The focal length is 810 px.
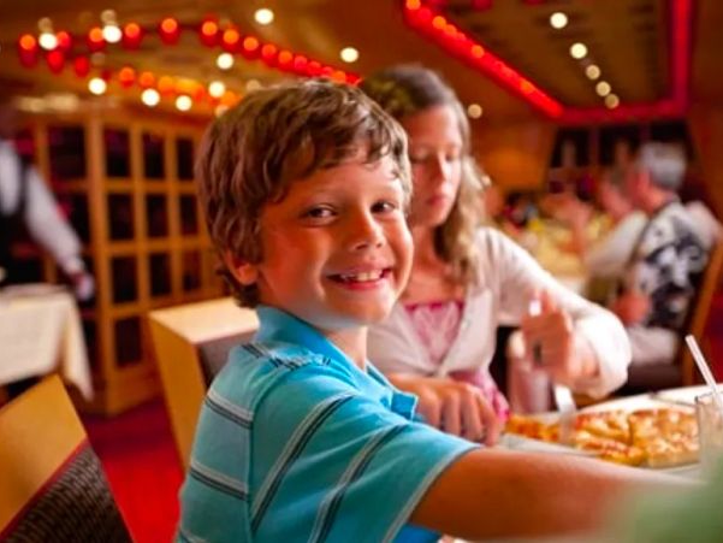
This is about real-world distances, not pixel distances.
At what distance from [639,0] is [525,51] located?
5.27 ft

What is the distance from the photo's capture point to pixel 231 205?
2.44 feet

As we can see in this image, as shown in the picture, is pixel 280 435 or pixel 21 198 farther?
pixel 21 198

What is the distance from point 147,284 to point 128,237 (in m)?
0.34

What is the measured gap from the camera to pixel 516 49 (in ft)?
21.2

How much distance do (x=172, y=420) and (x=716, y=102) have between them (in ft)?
37.2

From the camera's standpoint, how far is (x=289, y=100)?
0.71 metres

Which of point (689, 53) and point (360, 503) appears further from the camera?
point (689, 53)

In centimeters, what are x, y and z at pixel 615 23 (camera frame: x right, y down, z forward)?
(176, -172, 565)

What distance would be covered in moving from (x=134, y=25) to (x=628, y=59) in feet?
14.7

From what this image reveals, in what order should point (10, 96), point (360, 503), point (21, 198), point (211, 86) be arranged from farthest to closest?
point (211, 86) → point (10, 96) → point (21, 198) → point (360, 503)

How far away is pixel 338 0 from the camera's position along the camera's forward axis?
4.78 m

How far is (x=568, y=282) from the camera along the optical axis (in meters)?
3.69

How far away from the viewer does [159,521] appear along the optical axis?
9.64 ft

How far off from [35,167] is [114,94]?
136 cm

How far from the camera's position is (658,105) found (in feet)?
36.7

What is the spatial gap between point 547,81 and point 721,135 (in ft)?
12.8

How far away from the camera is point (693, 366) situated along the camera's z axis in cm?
284

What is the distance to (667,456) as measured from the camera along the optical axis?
0.98m

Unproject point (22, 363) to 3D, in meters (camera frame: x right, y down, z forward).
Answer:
(-1.43, 0.38, 3.42)

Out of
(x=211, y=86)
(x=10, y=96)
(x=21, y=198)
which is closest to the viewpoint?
(x=21, y=198)

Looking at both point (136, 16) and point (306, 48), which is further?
point (306, 48)

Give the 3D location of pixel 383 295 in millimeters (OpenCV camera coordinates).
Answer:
(19, 22, 726)
